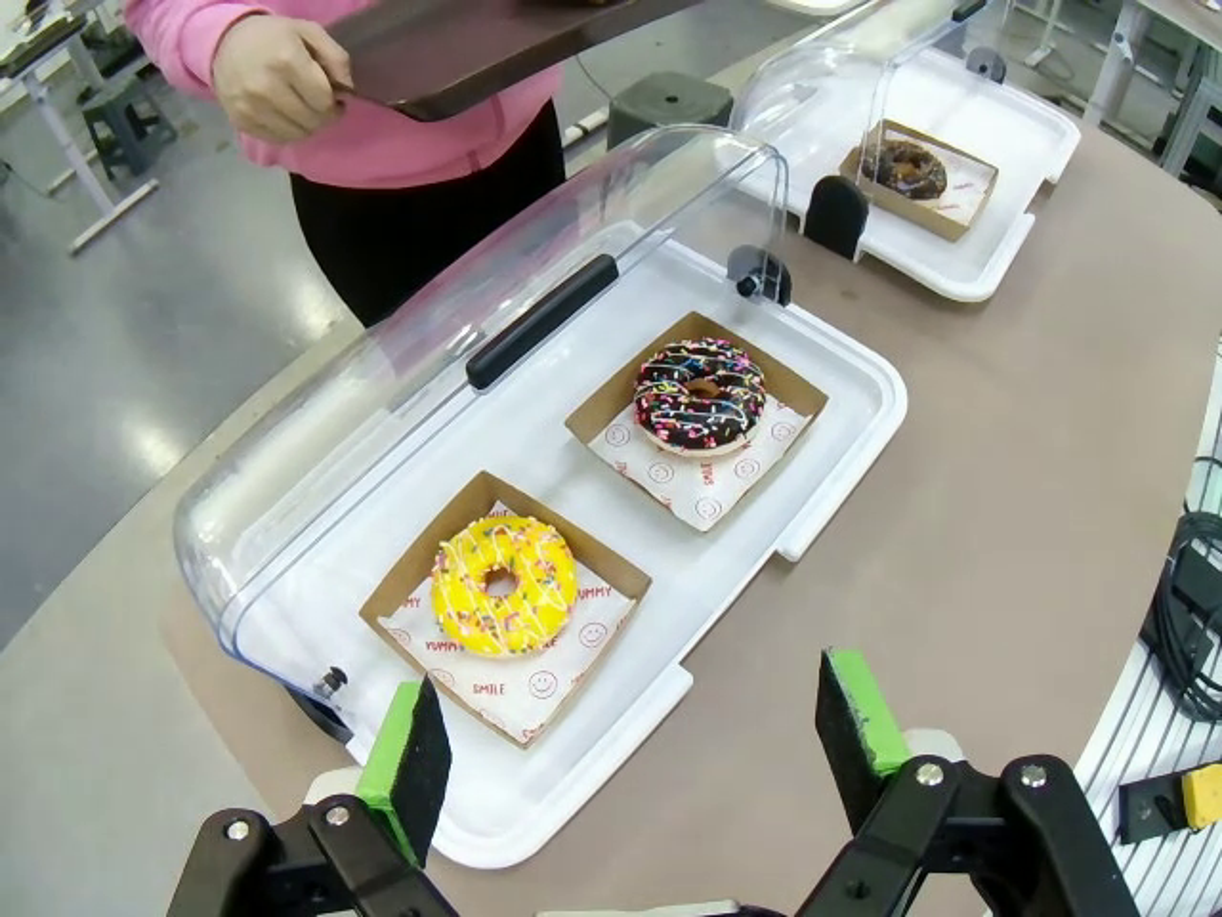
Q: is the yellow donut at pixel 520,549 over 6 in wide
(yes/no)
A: no
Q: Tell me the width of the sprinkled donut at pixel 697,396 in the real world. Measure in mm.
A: Maybe 91 mm.
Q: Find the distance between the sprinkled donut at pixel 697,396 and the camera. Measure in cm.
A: That's 47.3 cm.
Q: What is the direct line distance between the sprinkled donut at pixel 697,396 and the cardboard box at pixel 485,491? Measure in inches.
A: 6.3 in or so.
